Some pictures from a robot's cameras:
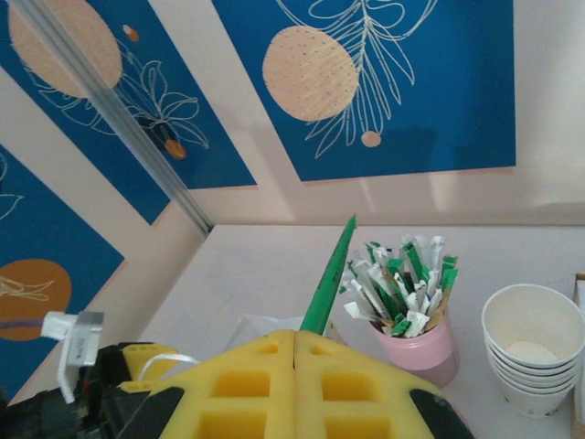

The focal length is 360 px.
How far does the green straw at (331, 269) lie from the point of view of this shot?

~0.157 meters

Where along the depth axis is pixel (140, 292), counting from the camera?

~0.925 meters

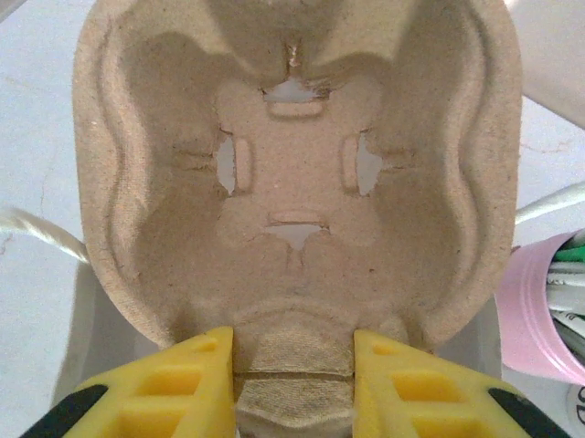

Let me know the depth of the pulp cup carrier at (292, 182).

~0.124 meters

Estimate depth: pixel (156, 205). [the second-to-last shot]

~0.973 meters

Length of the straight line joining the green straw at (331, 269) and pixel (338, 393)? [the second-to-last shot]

~0.085 meters

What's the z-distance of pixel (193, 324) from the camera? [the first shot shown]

~0.818 meters

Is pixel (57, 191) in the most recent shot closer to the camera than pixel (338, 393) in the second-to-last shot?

no

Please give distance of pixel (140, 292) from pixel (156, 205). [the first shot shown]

~0.235 meters

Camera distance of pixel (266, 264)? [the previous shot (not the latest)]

~0.861 meters

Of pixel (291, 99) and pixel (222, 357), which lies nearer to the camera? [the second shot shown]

pixel (222, 357)

